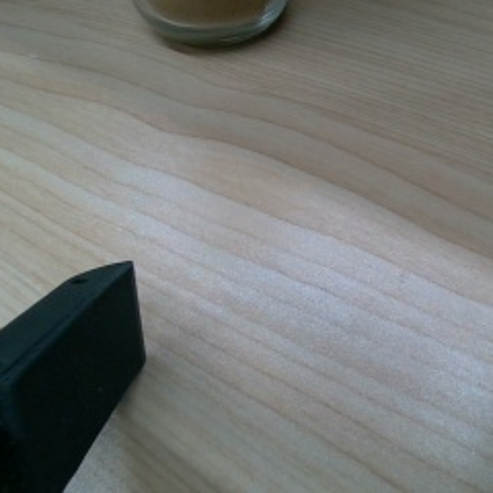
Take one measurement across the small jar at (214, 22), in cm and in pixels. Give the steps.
Real size: about 4.2 cm
Endpoints: (148, 22), (272, 22)
Size in pixels = 272 - 148 = 124 px
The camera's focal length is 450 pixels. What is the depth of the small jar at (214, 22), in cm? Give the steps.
Depth = focal length * real size / size in pixels = 450 * 4.2 / 124 = 15.2 cm
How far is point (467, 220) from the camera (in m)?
0.11
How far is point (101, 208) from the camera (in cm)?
11.2
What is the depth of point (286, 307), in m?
0.10
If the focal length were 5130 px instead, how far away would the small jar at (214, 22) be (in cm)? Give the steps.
Depth = focal length * real size / size in pixels = 5130 * 4.2 / 124 = 173.8 cm
